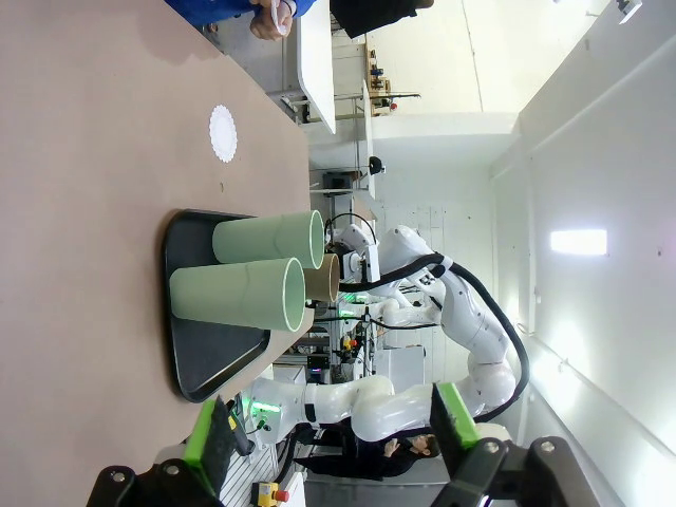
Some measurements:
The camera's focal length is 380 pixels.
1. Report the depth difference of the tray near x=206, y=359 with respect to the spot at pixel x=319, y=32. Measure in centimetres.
About -86 cm
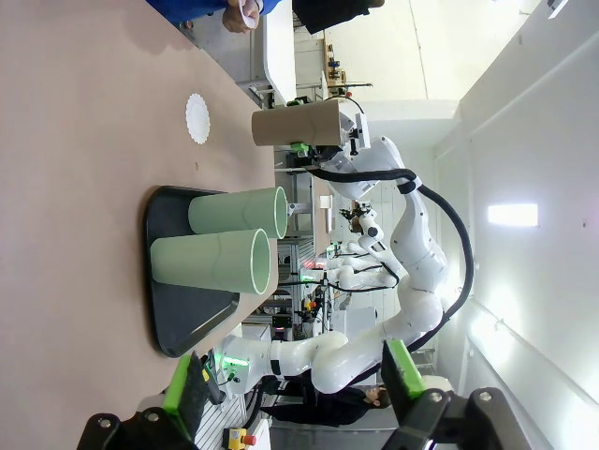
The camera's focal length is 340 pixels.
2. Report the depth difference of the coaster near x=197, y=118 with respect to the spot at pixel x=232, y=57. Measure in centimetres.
About -184 cm
